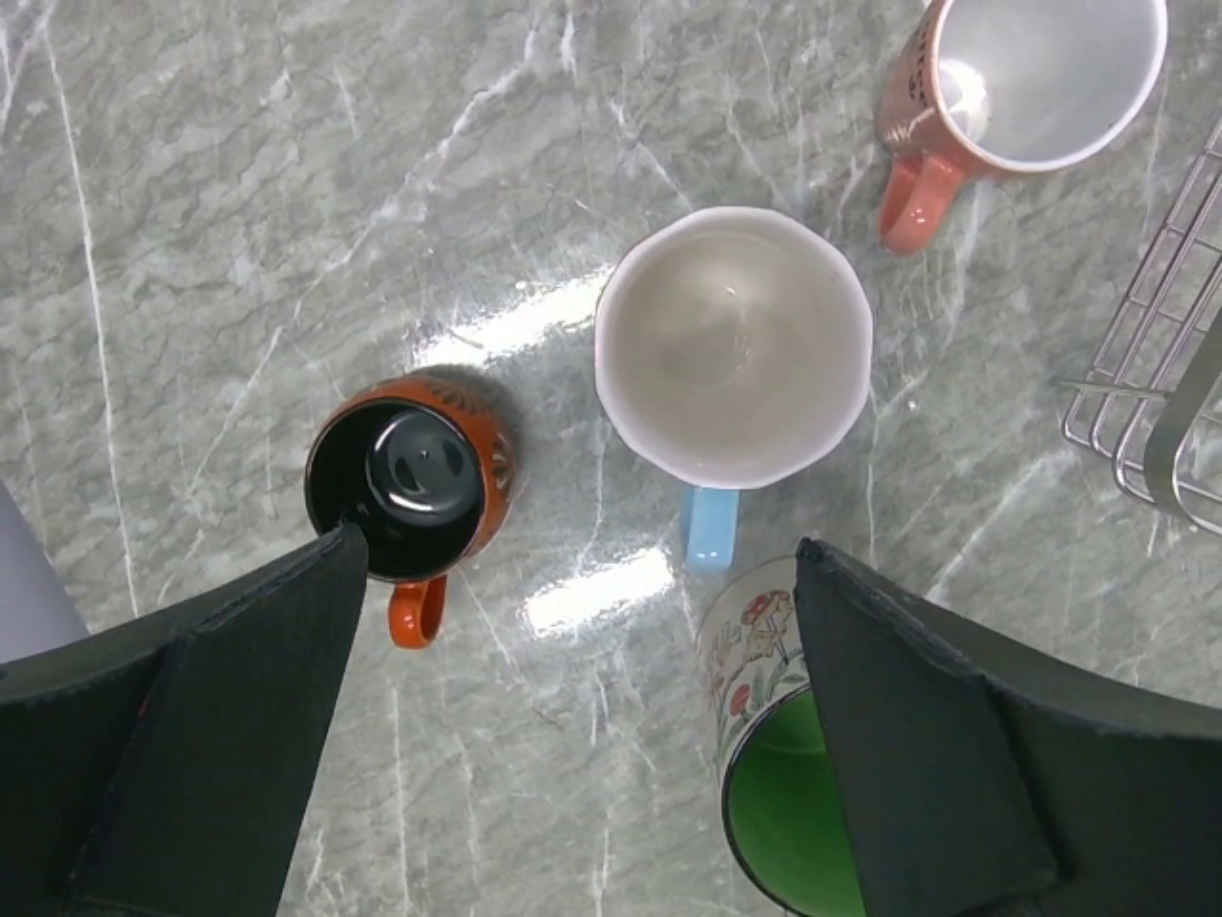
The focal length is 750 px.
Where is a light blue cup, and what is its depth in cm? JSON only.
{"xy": [736, 344], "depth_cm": 32.6}
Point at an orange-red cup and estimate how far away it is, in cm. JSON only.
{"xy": [405, 480], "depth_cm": 33.2}
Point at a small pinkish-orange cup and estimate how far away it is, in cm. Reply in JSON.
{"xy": [1022, 79], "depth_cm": 28.2}
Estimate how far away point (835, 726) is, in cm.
12.3
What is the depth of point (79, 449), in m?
0.349
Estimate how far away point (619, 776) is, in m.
0.376
